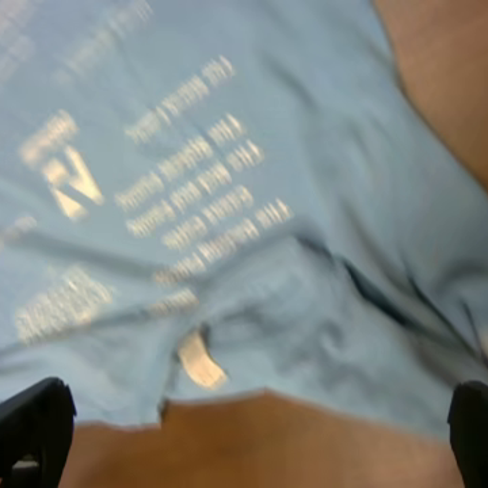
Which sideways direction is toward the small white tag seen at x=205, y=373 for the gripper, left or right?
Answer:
left
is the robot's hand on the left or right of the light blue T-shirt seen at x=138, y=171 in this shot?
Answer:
right
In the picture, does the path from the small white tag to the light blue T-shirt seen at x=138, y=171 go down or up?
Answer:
up
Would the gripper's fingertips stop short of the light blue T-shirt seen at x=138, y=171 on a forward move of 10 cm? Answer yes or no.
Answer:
yes
